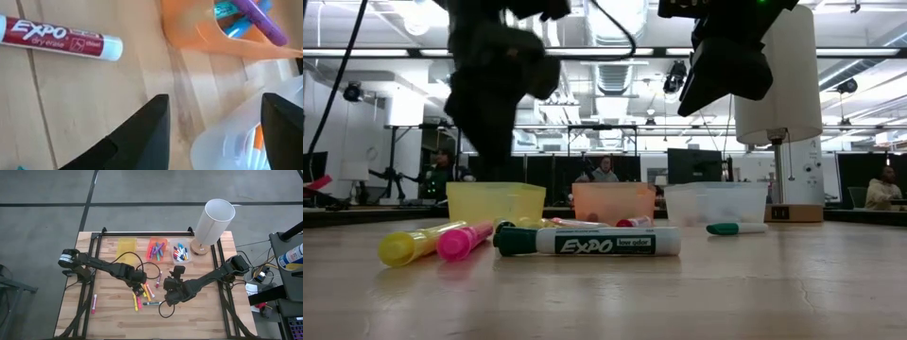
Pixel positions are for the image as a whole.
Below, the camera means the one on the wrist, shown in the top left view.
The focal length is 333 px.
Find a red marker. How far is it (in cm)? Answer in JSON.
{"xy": [17, 32], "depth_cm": 19.5}
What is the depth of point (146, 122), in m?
0.084
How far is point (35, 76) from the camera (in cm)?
21.4
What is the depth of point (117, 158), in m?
0.066
